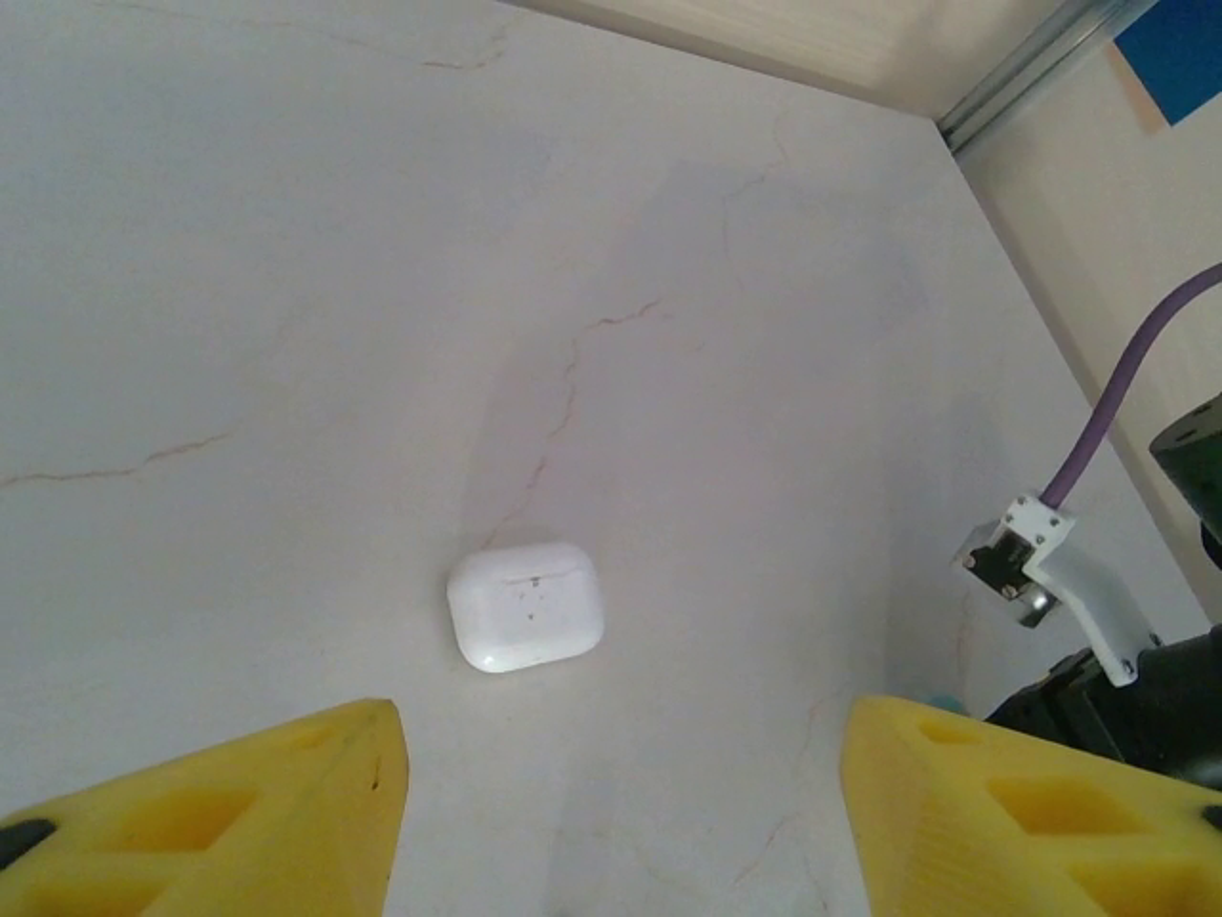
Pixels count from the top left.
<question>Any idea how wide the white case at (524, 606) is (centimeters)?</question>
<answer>Approx. 5.7 cm.</answer>
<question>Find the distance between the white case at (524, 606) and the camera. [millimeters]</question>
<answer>Approx. 272 mm.</answer>
